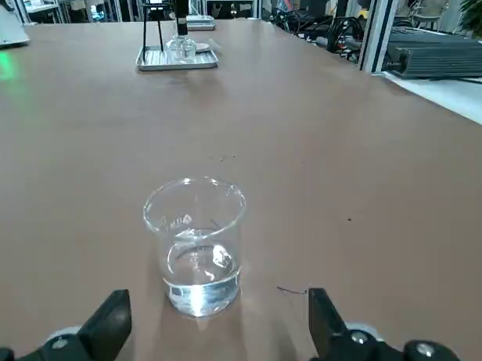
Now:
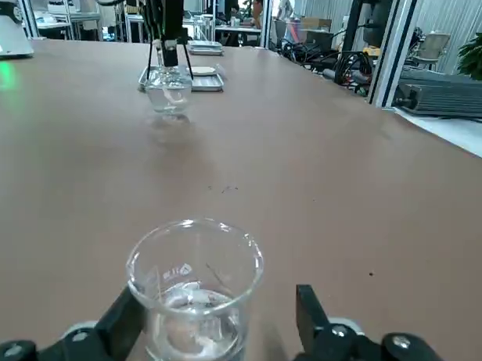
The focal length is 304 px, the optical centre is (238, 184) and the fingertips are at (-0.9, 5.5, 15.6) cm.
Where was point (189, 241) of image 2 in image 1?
[189, 196]
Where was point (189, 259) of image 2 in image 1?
[190, 211]
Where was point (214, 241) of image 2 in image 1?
[209, 196]
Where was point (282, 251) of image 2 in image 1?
[273, 207]
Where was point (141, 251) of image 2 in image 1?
[153, 202]
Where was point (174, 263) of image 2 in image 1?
[178, 214]
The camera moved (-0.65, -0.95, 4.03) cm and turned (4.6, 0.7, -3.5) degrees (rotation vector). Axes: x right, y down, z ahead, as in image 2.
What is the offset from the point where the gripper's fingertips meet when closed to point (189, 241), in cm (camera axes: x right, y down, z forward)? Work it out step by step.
In image 1: (189, 196)
Lens distortion: small
Corrected for the turn = (189, 196) rotated by (-4.6, -0.7, 3.5) degrees = (183, 217)
Disparity in y = 217 - 241 = -24 px
Pixels from centre = 217 - 184 = 33 px
Depth = (focal length * move down - pixels from centre * move ahead) / disparity = (304 * (-0.95) - 33 * 4.03) / (-24) = (-288.8 - 132.99) / (-24) = -421.79 / (-24) = 17.6 cm
Right of the camera = (x - centre x) * depth / focal length = (189 - 238) * 17.6 / 304 = -2.8 cm
Down from the camera = (y - centre y) * depth / focal length = (241 - 184) * 17.6 / 304 = 3.3 cm
From the fingertips = (right, down, depth) - fingertips = (-2.8, 3.3, 17.6) - (-0.9, 5.5, 15.6) = (-1.9, -2.2, 2.0) cm
Between the fingers? no
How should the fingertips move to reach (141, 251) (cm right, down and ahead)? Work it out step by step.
In image 1: (153, 202)
Lens distortion: small
Corrected for the turn = (153, 202) rotated by (-4.6, -0.7, 3.5) degrees = (147, 221)
Disparity in y = 221 - 251 = -30 px
Pixels from centre = 221 - 184 = 37 px
Depth = (focal length * move down - pixels from centre * move ahead) / disparity = (304 * (-0.95) - 37 * 4.03) / (-30) = (-288.8 - 149.11) / (-30) = -437.91 / (-30) = 14.6 cm
Right of the camera = (x - centre x) * depth / focal length = (141 - 238) * 14.6 / 304 = -4.7 cm
Down from the camera = (y - centre y) * depth / focal length = (251 - 184) * 14.6 / 304 = 3.2 cm
From the fingertips = (right, down, depth) - fingertips = (-4.7, 3.2, 14.6) - (-0.9, 5.5, 15.6) = (-3.8, -2.3, -1.0) cm
Between the fingers? no
